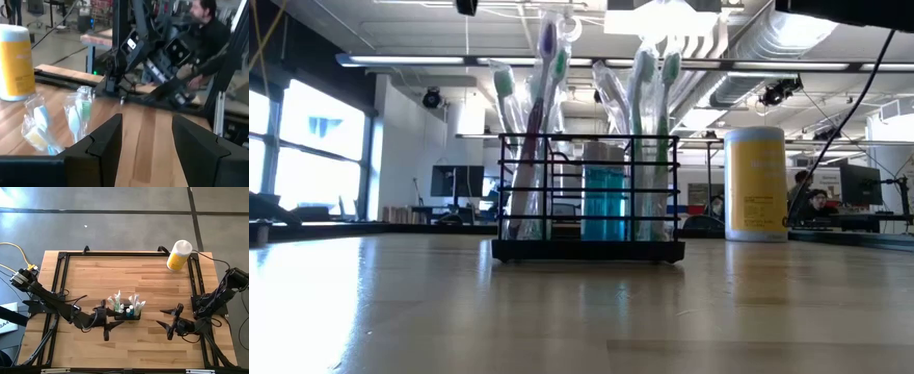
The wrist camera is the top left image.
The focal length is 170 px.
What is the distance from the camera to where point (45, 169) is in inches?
1.40

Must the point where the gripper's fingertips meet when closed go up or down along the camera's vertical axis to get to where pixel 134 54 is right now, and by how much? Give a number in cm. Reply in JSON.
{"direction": "up", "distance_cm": 9.9}

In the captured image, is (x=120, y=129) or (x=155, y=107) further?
(x=155, y=107)

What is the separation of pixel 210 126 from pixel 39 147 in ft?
1.779

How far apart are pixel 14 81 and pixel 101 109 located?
28.1 cm

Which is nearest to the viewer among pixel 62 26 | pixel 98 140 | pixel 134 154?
pixel 98 140

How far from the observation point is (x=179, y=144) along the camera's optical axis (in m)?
0.090

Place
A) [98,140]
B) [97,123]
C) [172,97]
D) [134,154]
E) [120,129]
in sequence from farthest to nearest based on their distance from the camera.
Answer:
[97,123] > [134,154] > [172,97] > [120,129] > [98,140]

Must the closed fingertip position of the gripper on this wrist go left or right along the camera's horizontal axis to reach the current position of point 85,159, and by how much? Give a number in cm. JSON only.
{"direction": "left", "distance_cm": 2.8}

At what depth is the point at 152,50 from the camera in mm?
348

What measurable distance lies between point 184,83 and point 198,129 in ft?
0.868

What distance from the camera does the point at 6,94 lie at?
0.542 metres

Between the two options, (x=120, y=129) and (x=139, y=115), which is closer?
(x=120, y=129)

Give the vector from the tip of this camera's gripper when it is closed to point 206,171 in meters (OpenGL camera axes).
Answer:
(0.018, -0.011, 0.045)

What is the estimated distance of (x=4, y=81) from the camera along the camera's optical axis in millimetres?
523

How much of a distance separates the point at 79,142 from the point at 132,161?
35.9cm

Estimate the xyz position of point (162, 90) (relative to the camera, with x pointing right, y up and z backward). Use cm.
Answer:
(7.4, 0.6, -32.6)

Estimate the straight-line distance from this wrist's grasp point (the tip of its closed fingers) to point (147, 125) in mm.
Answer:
433

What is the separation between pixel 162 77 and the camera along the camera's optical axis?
34.2cm

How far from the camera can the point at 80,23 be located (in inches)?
195.16

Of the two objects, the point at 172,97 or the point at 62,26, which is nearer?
the point at 172,97

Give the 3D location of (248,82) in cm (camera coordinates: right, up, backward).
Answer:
(289.4, 24.8, -375.2)

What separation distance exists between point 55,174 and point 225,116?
677 millimetres

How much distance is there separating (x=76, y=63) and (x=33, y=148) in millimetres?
3240

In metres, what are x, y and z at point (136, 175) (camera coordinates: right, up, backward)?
(0.027, -0.180, -0.365)

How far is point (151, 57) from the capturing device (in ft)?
1.148

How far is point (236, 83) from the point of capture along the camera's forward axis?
11.805 ft
